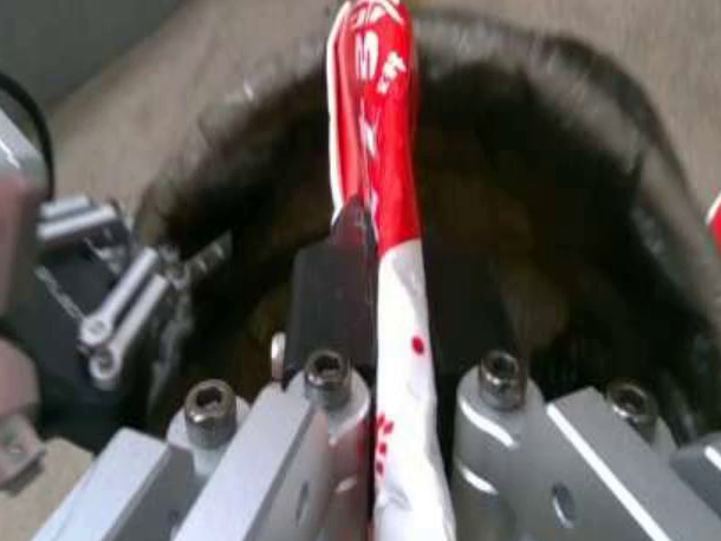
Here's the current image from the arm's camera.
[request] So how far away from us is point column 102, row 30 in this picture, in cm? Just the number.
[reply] 94.8
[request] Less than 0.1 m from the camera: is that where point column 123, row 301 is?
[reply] nope
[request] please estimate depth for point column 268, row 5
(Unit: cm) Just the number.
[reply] 99.0
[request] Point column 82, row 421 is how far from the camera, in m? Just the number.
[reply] 0.280
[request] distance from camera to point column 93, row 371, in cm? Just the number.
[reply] 28.0
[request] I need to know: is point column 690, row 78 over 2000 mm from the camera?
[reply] nope
